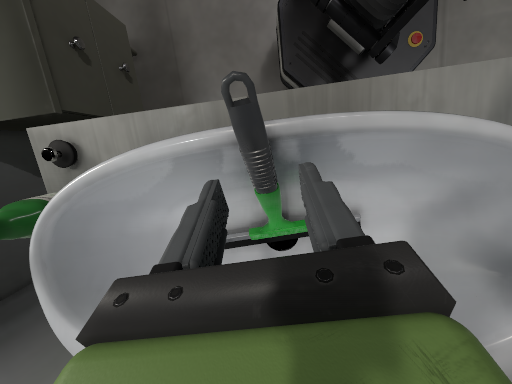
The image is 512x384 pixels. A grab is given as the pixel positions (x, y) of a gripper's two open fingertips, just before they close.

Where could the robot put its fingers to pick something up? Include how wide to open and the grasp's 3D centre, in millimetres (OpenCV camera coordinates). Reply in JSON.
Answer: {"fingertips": [[58, 132], [68, 174]], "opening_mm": 62, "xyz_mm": [-290, -57, 323]}

